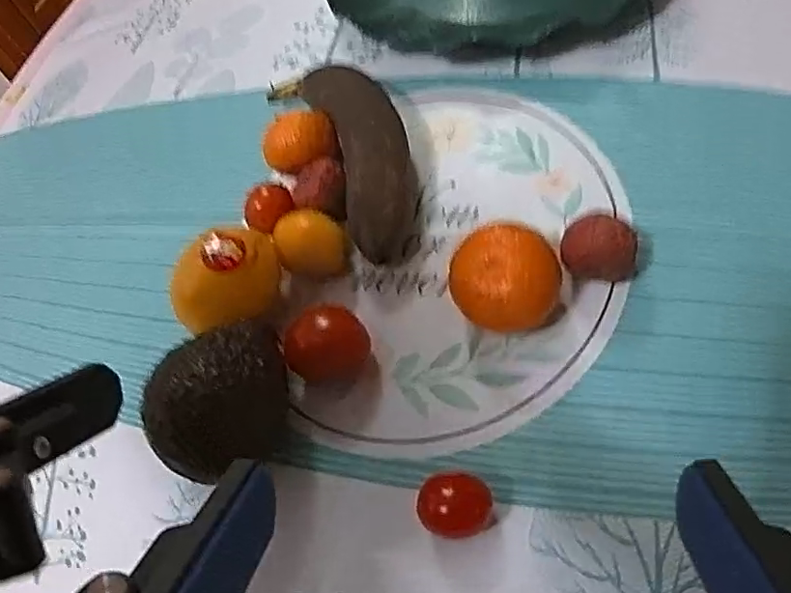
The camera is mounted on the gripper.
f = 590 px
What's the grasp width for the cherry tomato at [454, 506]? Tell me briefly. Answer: Looks like 2.7 cm.
